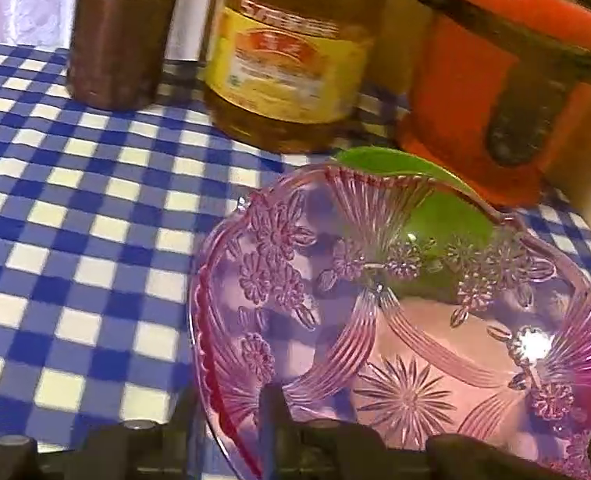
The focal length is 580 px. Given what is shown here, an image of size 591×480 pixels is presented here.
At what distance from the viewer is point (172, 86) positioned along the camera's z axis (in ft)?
2.27

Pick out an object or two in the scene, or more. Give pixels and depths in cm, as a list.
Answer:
- oil bottle (301, 13): 52.7 cm

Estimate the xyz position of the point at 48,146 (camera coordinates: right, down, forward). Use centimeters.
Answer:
(-24.1, -9.4, 53.1)

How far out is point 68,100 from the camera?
1.996 feet

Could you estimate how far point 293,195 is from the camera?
0.22m

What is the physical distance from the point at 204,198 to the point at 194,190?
0.01 meters

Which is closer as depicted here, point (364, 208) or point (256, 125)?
point (364, 208)

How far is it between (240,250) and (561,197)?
0.67m

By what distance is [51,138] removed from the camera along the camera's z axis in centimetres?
54.2

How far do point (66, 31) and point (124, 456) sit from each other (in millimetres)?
1653

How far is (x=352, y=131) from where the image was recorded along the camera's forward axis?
70.9cm

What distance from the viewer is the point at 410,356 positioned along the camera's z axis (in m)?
0.22

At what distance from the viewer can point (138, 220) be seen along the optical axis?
1.589 ft

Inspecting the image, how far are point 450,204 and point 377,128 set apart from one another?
51.3 centimetres

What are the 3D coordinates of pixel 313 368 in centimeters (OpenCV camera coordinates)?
(0.7, 4.5, 20.2)

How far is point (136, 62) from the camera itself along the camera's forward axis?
1.981 ft

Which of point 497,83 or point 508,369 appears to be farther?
point 497,83

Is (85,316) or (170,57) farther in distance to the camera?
(170,57)
